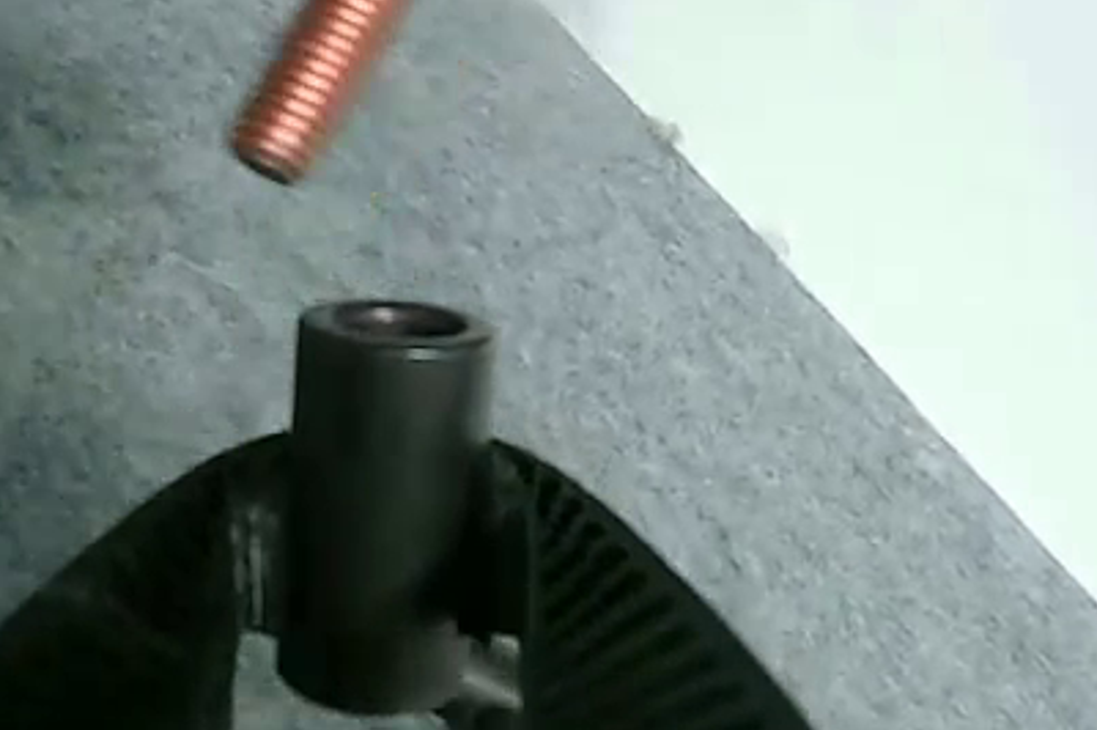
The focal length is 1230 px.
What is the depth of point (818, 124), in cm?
47.0
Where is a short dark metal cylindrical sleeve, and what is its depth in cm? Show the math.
Pixel: (393, 385)
Endpoints: (287, 499), (467, 515)
Apparent size = sqrt((467 - 287)^2 + (515 - 499)^2) = 181 px
Physical size ≈ 1.7 cm
Depth = focal length * physical size / apparent size = 1230 * 1.7 / 181 = 11.6 cm
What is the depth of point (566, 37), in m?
0.52
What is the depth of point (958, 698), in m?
0.35
